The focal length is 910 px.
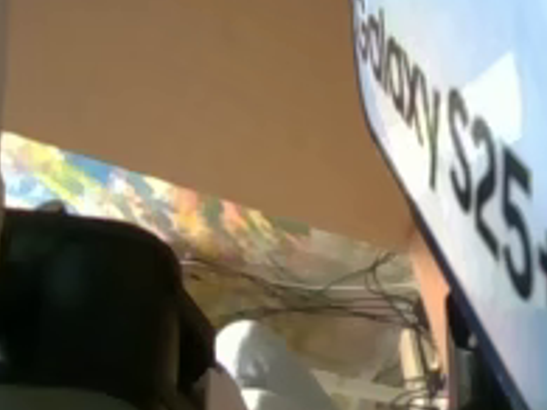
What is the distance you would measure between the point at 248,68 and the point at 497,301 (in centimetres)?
84.9

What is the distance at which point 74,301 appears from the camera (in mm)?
335

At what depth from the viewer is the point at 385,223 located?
993mm

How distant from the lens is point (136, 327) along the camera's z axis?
0.34 meters

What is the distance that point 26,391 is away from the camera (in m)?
0.31

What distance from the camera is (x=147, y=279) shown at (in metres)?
0.35

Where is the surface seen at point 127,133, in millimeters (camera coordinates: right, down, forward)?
(-133, -70, 934)

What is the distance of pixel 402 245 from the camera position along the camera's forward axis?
1.01 metres

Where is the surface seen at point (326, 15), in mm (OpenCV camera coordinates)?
(52, -180, 871)

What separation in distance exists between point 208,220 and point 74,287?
2472 mm

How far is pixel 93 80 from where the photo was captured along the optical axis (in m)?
0.91

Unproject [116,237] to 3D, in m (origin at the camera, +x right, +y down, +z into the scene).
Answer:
(-0.054, 0.011, 0.360)

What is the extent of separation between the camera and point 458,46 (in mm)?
66

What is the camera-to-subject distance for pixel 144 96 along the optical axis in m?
0.92
